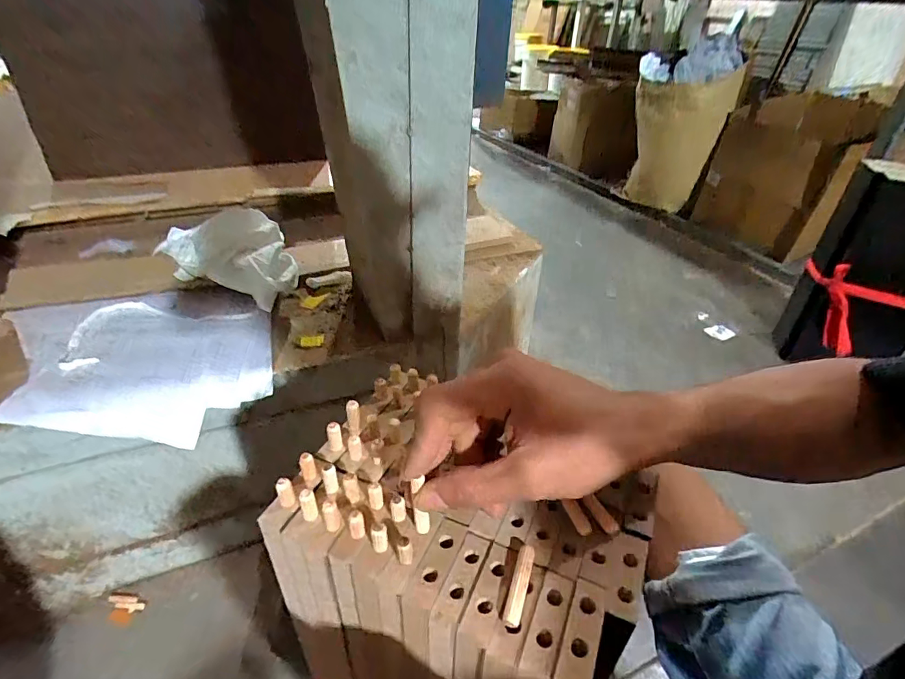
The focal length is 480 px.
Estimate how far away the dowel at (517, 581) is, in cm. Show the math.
Endpoints: (528, 544), (509, 628)
True size ≈ 4.3 cm
Apparent size = √((528 − 509)² + (628 − 544)²) = 86 px
Distance from the camera = focal length × true size ÷ apparent size = 480 × 4.3 ÷ 86 = 24.0 cm
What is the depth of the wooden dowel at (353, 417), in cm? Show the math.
Endpoints: (352, 400), (355, 435)
True size ≈ 2.4 cm
Apparent size = √((355 − 352)² + (435 − 400)²) = 35 px
Distance from the camera = focal length × true size ÷ apparent size = 480 × 2.4 ÷ 35 = 32.9 cm
